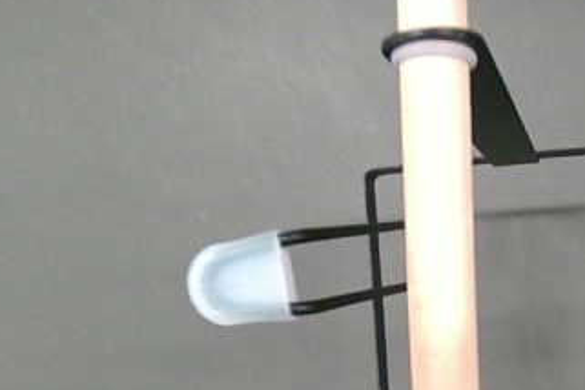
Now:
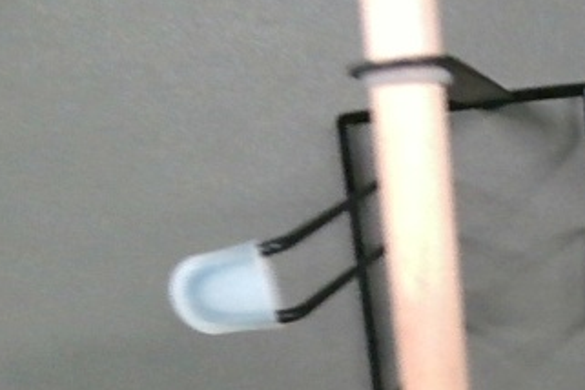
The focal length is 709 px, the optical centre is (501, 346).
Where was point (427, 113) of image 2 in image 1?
moved
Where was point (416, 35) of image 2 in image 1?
moved
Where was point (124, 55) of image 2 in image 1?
hidden
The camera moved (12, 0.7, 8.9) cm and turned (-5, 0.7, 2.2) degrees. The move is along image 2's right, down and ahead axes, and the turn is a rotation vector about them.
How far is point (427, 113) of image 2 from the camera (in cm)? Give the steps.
In image 1: it moved, so can't triangulate
Estimated depth ~ 12.7 cm
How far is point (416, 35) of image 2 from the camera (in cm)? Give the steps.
In image 1: it moved, so can't triangulate
Estimated depth ~ 12.5 cm
